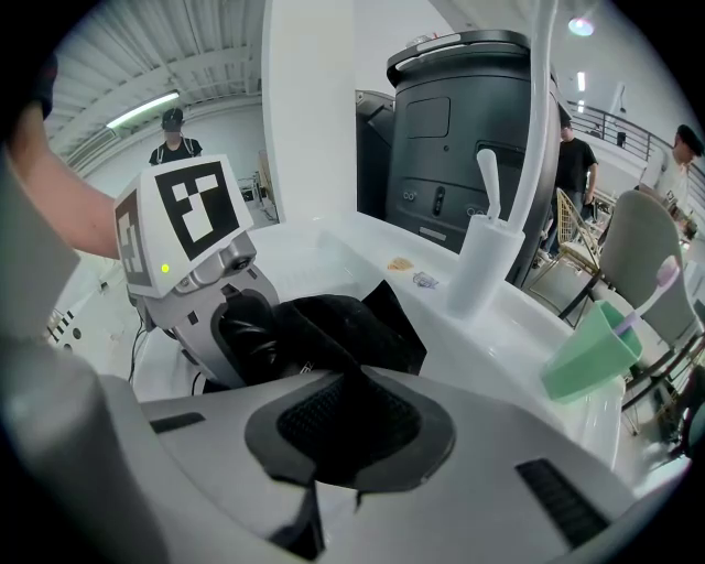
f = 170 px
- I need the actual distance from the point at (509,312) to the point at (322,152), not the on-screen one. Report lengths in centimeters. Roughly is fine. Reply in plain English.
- The distance from the point at (509,312) to the point at (322,152) is 53 centimeters.
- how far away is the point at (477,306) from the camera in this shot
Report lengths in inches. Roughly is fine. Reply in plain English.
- Looking through the camera, the point at (477,306) is about 6 inches away.
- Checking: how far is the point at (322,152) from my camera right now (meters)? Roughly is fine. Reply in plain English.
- Looking through the camera, the point at (322,152) is about 0.38 meters away.
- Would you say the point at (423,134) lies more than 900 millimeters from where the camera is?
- no
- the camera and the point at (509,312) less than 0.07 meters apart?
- no
